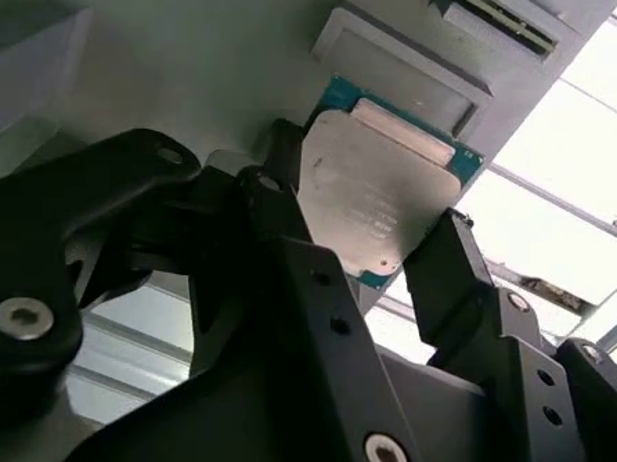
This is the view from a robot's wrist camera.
measured depth of pixel (210, 347) (inches):
3.9
which farther pixel (397, 230) vs pixel (217, 392):
pixel (397, 230)
farther from lens, pixel (477, 432) or pixel (46, 154):
pixel (46, 154)
pixel (397, 230)–pixel (217, 392) distance (inches):
3.6
